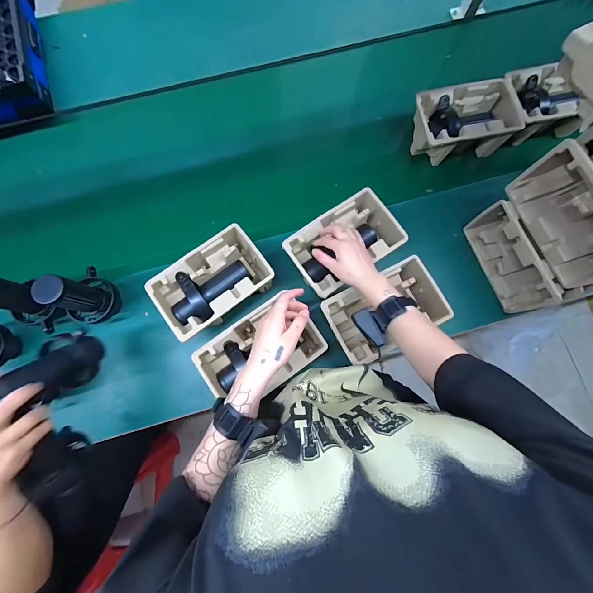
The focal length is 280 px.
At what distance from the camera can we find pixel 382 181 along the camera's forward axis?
842 millimetres

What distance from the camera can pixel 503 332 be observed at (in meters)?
1.226

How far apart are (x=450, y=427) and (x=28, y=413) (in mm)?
543

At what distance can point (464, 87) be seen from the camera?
0.681 meters

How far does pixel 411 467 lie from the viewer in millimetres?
214

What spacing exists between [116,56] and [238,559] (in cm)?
112.3

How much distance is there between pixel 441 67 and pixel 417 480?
1.077 m

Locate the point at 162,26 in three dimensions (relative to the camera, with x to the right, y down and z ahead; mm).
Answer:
(-366, -740, 779)

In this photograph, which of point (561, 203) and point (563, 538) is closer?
point (563, 538)

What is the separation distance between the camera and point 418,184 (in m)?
0.776

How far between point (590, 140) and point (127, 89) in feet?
3.434

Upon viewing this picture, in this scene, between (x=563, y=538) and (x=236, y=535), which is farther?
(x=236, y=535)

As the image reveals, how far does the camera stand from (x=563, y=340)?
1.355 m

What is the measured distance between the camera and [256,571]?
173 millimetres

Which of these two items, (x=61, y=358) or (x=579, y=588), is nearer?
(x=579, y=588)

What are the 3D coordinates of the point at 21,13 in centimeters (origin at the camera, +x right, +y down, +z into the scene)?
(-71.4, -73.2, 73.7)

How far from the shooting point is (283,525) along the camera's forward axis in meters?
0.190

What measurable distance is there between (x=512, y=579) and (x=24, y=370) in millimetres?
579

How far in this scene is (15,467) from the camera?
0.390 m

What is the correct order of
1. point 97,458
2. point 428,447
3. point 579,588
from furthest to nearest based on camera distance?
point 97,458, point 428,447, point 579,588

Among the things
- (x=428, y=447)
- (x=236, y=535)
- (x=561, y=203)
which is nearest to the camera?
(x=236, y=535)

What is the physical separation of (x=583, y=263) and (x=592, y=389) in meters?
1.307

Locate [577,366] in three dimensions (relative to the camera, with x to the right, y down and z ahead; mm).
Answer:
(1336, 333, 1354)
